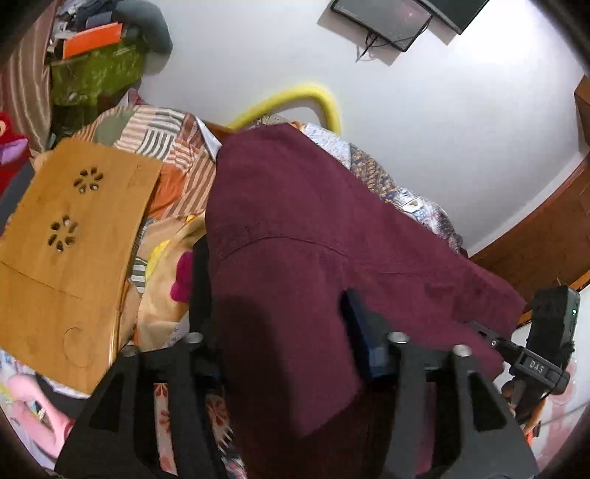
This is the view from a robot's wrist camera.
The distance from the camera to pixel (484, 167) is 1142 mm.
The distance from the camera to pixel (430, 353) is 67 mm.
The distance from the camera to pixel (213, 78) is 928 mm.
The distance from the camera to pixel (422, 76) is 802 mm.
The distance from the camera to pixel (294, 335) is 78 mm.
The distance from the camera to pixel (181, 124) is 553 mm.
